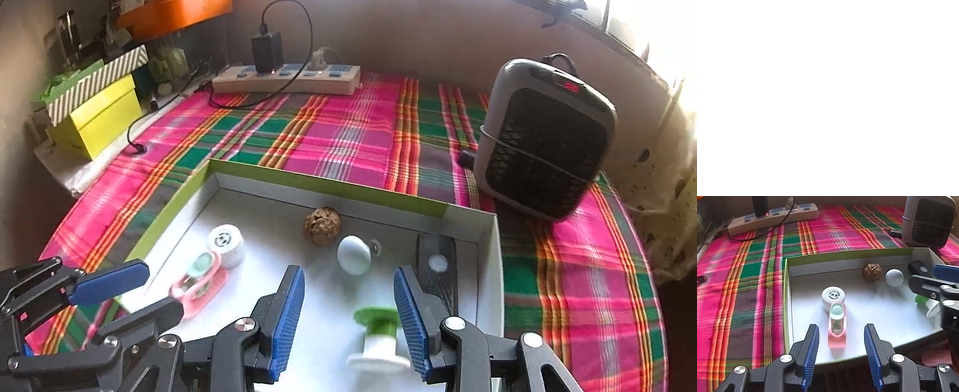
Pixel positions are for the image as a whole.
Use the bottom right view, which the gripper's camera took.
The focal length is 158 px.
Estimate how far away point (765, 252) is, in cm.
27.3
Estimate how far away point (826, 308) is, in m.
0.180
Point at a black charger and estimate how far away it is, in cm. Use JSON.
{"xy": [760, 203], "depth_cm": 32.8}
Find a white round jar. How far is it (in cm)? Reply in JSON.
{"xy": [833, 296], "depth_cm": 17.9}
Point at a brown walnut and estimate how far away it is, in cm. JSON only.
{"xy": [871, 272], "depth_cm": 21.2}
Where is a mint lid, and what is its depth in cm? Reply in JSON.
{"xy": [837, 310], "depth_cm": 16.2}
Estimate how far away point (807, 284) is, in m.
0.216
